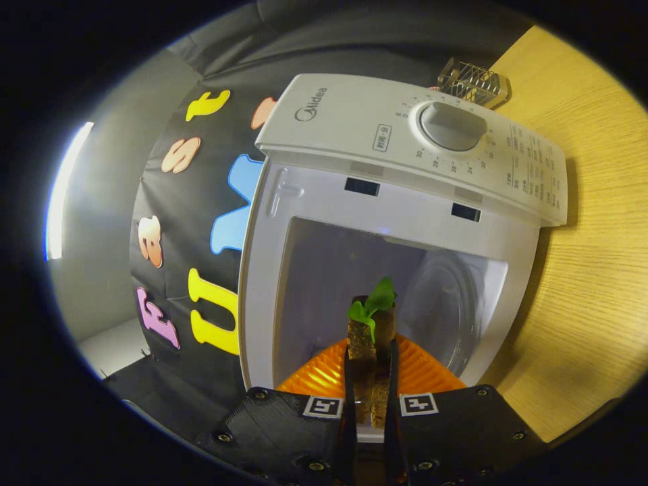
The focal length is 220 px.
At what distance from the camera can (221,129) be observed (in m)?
0.672

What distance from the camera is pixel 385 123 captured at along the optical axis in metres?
0.109

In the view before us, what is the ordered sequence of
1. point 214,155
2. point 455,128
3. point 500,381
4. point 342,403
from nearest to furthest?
point 342,403 → point 455,128 → point 500,381 → point 214,155

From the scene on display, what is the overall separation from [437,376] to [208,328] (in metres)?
0.861

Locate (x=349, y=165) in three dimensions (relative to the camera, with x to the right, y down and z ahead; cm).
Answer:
(1.4, -5.3, 12.4)

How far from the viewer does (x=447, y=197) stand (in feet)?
0.418

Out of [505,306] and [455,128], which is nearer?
[455,128]

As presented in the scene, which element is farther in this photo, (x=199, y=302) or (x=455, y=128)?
(x=199, y=302)

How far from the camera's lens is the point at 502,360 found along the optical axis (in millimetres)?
132

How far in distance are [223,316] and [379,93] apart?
81.5cm

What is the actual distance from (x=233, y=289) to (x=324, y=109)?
2.261ft

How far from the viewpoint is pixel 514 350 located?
0.403ft

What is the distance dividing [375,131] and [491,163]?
74 millimetres

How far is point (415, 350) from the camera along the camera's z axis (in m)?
0.102

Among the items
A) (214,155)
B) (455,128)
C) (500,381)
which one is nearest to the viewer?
(455,128)

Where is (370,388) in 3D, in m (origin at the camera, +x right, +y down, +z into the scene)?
(0.021, 0.093, 0.097)

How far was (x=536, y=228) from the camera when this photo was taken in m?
0.116

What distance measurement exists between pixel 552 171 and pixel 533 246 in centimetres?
7.6

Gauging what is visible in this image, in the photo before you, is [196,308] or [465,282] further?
[196,308]

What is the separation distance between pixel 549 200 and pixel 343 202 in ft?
0.490

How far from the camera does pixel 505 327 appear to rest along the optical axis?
13.0cm

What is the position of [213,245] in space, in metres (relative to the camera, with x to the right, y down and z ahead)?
(-0.381, 0.005, 0.691)

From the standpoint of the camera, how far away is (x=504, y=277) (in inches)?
5.09
